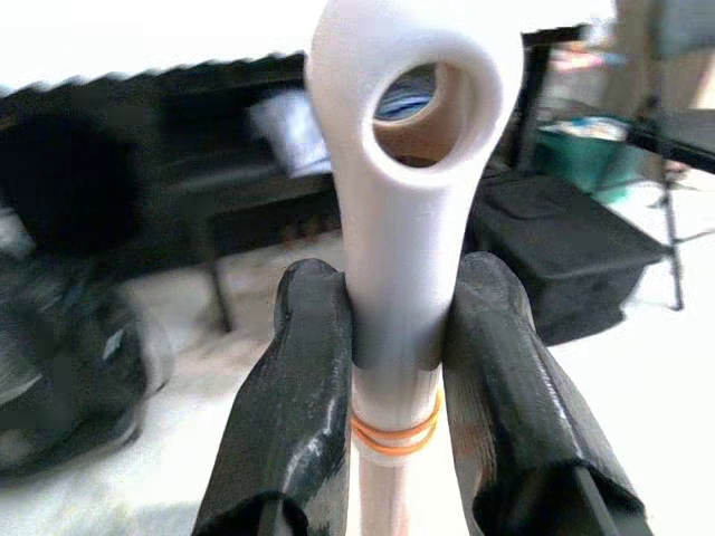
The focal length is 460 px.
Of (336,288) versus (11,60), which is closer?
(336,288)

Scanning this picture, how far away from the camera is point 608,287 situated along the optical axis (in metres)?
1.002

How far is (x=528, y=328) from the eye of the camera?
0.075 metres

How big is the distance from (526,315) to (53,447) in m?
1.034

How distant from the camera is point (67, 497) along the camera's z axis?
84.5 cm

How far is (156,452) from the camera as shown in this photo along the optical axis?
0.903 m

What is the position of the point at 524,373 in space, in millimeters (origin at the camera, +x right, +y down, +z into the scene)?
(23, 15, 63)

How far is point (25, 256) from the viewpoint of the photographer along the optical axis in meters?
0.811

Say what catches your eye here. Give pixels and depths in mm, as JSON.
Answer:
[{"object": "broom handle", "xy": [398, 212], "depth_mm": 66}]

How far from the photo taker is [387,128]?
0.231ft

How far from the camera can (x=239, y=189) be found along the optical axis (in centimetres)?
92.3

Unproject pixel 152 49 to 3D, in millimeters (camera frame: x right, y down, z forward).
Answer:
(-360, -375, 776)

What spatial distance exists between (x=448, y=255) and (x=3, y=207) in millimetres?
1158

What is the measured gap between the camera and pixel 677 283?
3.814 feet

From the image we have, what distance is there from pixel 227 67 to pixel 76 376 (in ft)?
2.068

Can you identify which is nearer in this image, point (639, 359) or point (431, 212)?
point (431, 212)

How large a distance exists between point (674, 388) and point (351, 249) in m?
1.172
